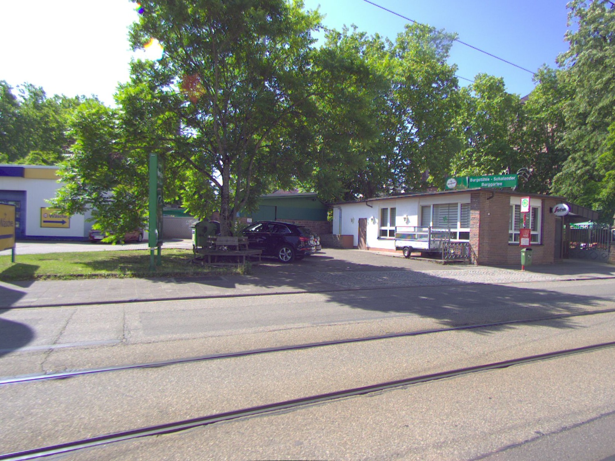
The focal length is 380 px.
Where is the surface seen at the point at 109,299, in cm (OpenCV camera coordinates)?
(-390, 130, 728)

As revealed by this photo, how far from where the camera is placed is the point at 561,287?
11.0 metres

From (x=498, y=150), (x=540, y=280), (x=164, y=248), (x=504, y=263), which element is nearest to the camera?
(x=540, y=280)

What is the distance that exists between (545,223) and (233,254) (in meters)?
16.6

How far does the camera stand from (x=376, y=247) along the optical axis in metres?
22.4

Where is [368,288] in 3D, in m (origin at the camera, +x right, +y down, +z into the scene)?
(1.52, 1.40, 9.60)

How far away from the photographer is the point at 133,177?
1434cm

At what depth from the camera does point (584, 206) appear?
22.4m

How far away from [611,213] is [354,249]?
14.4m

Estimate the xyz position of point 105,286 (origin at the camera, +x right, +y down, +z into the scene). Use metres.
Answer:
(-4.57, 1.21, 8.39)

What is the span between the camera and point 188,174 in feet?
57.0

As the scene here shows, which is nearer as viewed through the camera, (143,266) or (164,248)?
(143,266)

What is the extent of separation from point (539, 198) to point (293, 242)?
13.7 metres

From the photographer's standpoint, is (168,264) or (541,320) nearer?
(541,320)

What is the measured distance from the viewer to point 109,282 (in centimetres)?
874

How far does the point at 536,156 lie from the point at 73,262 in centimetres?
5060

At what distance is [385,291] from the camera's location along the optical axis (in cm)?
898

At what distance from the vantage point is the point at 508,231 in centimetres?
1935

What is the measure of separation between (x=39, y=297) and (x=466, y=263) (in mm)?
15140

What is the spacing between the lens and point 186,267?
10.8m

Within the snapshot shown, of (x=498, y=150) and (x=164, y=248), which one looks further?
(x=498, y=150)

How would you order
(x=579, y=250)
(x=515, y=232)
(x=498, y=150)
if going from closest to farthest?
(x=515, y=232), (x=579, y=250), (x=498, y=150)

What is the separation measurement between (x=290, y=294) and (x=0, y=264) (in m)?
7.64
